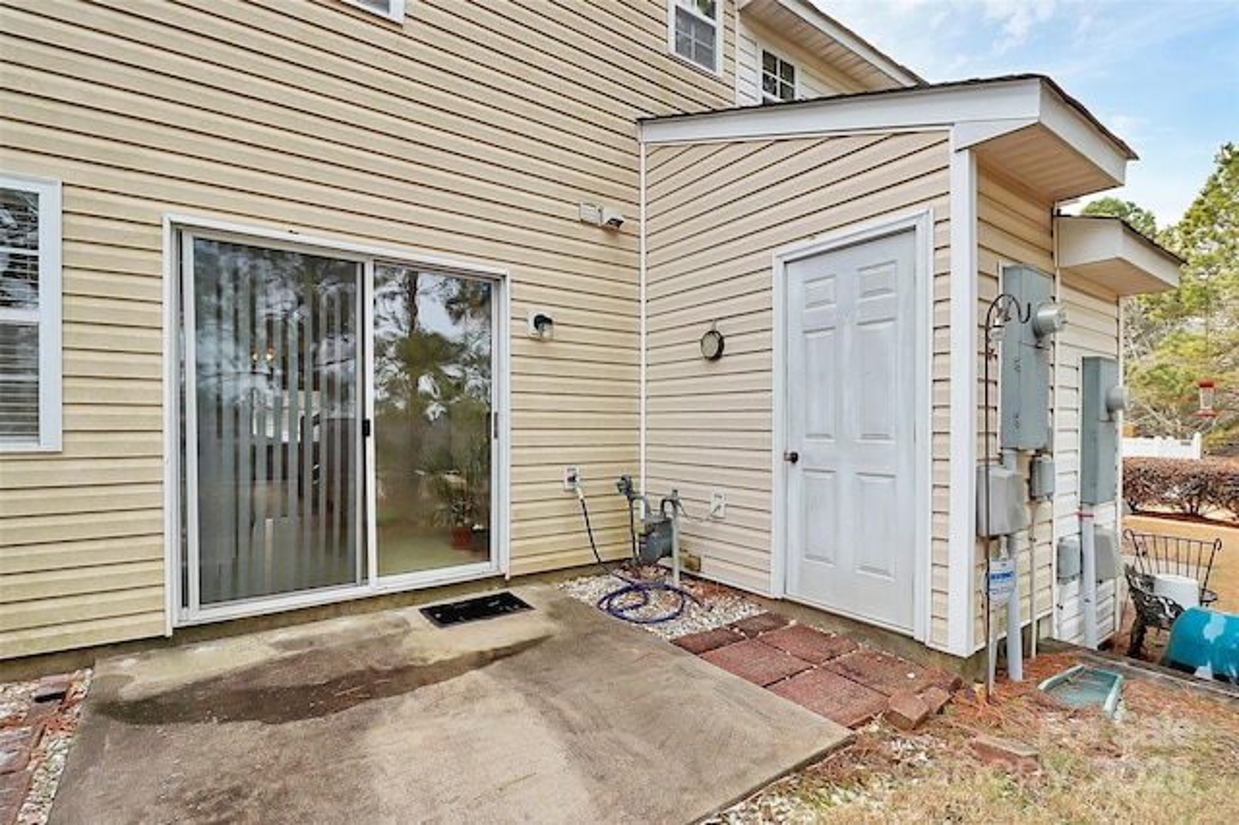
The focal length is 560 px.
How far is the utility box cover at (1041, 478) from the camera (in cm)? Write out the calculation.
Edges: (1041, 454), (1041, 502)
True size ≈ 28.0 cm
Size in the image = 502 - 454 = 48 px
Depth = focal length * true size / size in the image = 560 * 28.0 / 48 = 326.7 cm
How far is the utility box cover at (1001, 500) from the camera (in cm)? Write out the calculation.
Edges: (996, 464), (996, 537)
True size ≈ 36.2 cm
Size in the image = 537 - 464 = 73 px
Depth = focal length * true size / size in the image = 560 * 36.2 / 73 = 277.7 cm
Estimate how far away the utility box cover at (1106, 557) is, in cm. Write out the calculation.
Edges: (1100, 526), (1103, 581)
True size ≈ 39.4 cm
Size in the image = sqrt((1103 - 1100)^2 + (581 - 526)^2) = 55 px
Depth = focal length * true size / size in the image = 560 * 39.4 / 55 = 401.2 cm
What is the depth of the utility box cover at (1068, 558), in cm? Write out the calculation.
Edges: (1068, 536), (1068, 581)
True size ≈ 29.6 cm
Size in the image = 581 - 536 = 45 px
Depth = focal length * true size / size in the image = 560 * 29.6 / 45 = 368.4 cm
